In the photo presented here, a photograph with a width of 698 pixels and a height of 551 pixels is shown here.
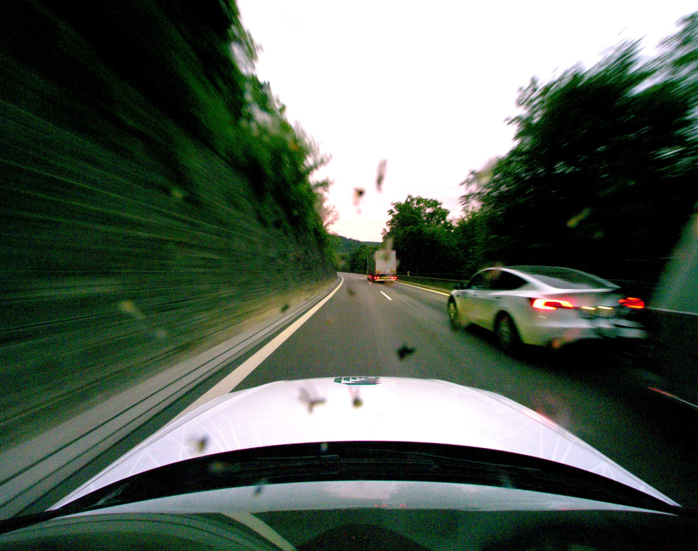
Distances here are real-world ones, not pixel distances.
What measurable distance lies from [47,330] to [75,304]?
0.41 m

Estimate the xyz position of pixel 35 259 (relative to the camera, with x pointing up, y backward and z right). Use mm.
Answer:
(167, -2951, -3231)

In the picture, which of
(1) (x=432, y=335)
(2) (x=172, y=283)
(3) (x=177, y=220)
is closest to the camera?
(2) (x=172, y=283)

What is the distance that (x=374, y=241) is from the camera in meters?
32.7

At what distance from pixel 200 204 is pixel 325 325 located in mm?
4349

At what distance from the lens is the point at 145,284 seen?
4.26 m

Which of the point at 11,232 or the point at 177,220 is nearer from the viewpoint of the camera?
the point at 11,232

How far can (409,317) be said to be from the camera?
8.96 m

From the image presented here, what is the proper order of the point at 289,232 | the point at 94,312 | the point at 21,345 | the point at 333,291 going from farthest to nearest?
the point at 333,291
the point at 289,232
the point at 94,312
the point at 21,345

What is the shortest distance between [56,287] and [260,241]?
23.1ft

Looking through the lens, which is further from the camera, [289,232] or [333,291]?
[333,291]

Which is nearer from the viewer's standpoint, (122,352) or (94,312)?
(94,312)

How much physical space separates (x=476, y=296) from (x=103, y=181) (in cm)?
709

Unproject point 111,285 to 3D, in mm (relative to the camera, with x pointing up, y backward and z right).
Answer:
(-126, -3722, -3092)

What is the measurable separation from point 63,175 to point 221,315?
346cm

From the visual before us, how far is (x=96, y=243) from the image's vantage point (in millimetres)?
3657

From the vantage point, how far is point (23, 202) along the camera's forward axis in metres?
2.95

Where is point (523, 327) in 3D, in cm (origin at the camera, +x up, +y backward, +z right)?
(-84, -459, 285)

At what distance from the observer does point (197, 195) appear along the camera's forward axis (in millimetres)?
6489

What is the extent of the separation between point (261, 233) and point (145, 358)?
276 inches

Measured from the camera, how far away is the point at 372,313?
1002cm

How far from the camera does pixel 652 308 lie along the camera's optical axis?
137 inches

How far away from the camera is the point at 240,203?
347 inches
